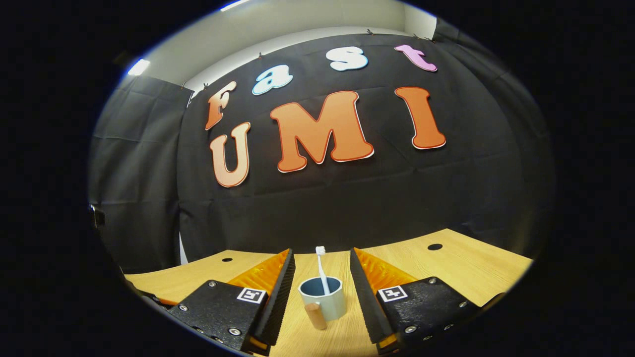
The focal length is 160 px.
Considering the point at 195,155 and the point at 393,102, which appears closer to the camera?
the point at 393,102

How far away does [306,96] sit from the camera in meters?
0.537

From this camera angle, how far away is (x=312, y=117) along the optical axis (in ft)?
1.742

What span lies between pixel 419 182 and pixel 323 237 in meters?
0.411

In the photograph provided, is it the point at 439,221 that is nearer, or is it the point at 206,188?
the point at 439,221

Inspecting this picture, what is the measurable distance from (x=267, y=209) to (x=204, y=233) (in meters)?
0.438

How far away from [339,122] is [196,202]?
2.589 ft

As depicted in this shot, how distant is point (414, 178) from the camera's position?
47.2 centimetres

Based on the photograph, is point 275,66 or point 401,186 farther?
point 275,66

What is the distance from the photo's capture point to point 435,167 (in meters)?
0.448

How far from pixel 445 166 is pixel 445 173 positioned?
29 mm

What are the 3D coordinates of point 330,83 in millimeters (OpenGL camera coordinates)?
(44, 454, -514)

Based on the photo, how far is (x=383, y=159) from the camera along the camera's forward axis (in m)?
0.492

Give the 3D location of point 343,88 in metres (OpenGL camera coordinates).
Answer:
(0.092, 0.413, -0.503)

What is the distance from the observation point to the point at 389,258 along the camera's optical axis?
40.1cm

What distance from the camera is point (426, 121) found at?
0.436 m

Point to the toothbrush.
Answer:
[321, 273]

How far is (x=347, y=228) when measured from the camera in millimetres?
535
